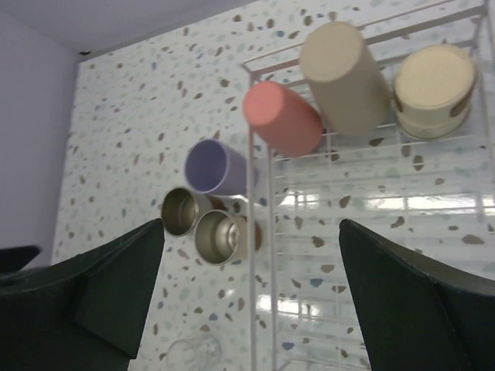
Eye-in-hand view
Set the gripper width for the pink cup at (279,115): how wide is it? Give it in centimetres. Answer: From the image, the width of the pink cup at (279,115) is estimated at 6.5cm.
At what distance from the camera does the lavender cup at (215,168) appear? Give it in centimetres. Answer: The depth of the lavender cup at (215,168) is 47.5cm.
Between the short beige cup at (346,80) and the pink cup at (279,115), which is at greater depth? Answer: Between the pink cup at (279,115) and the short beige cup at (346,80), the one that lies farther from the camera is the pink cup.
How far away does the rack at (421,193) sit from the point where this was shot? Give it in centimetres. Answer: Looking through the camera, the rack at (421,193) is about 38.2cm away.
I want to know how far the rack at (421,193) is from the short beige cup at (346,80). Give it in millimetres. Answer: Measured point to point, the rack at (421,193) and the short beige cup at (346,80) are 196mm apart.
